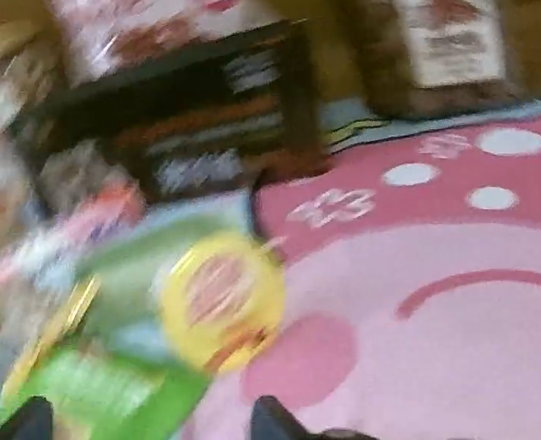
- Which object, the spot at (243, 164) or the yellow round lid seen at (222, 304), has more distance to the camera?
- The spot at (243, 164) is the more distant one.
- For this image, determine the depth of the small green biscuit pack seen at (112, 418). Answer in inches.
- Depth: 6.7 inches.
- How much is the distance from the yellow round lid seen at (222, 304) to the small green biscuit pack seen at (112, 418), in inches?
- It's about 2.1 inches.
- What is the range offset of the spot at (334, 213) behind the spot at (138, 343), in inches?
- That's about 2.3 inches.
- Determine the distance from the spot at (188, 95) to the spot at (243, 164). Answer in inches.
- Straight line: 2.1 inches.
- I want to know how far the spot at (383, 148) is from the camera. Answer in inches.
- The camera is 13.5 inches from the spot at (383, 148).
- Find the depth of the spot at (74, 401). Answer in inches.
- 7.1 inches or so.
